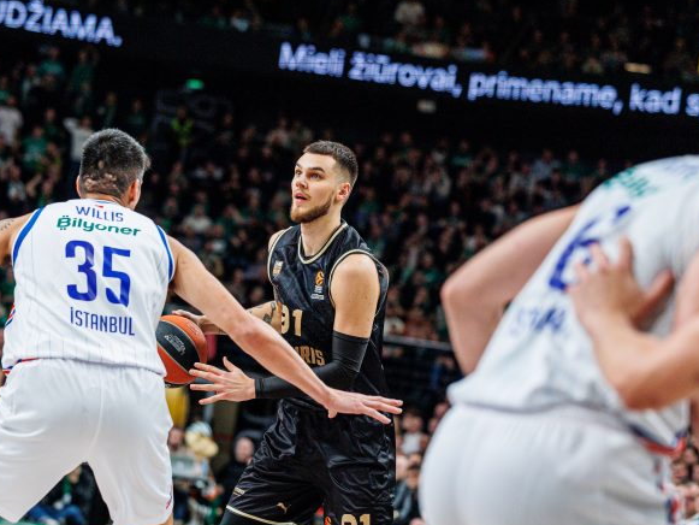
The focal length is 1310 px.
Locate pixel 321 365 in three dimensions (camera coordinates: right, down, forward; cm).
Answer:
(-13, 48, 617)

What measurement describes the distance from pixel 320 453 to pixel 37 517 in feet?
30.5

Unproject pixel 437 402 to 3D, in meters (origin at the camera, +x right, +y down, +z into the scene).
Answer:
(1.22, 1.94, 18.19)

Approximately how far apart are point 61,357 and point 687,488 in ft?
26.9

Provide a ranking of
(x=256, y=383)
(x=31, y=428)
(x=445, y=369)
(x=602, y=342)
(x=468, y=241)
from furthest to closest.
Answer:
(x=468, y=241), (x=445, y=369), (x=256, y=383), (x=31, y=428), (x=602, y=342)

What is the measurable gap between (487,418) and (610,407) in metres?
0.26

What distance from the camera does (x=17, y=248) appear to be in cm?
485

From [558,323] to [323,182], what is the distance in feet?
11.9

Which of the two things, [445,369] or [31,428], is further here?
[445,369]

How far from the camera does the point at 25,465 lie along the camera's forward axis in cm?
463

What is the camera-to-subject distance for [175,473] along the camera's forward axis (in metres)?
14.9

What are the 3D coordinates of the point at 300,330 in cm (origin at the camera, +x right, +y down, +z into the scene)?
(-23, 32, 618)

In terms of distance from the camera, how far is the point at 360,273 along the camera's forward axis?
5.95m

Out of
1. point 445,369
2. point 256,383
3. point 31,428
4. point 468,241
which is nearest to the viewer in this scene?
point 31,428

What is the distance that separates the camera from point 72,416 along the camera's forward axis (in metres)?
4.60

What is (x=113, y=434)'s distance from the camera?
15.2 feet

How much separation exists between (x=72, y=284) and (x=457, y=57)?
20749 mm

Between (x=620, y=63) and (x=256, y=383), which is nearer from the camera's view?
(x=256, y=383)

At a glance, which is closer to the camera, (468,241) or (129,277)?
(129,277)

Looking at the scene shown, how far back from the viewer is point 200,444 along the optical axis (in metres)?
15.6

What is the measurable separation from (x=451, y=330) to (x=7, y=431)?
6.47ft

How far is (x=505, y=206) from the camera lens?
2448 centimetres

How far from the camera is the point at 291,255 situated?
6.32m
